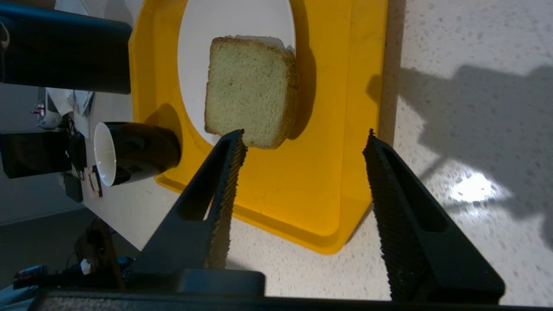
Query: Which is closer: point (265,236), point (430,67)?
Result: Should be point (430,67).
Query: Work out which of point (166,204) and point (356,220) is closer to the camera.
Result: Point (356,220), I think.
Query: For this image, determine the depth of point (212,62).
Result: Around 29.6 centimetres.
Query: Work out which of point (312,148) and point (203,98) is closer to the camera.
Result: Point (312,148), it seems.
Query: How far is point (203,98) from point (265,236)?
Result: 18.4 centimetres or so.
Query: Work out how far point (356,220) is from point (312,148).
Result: approx 7.9 centimetres
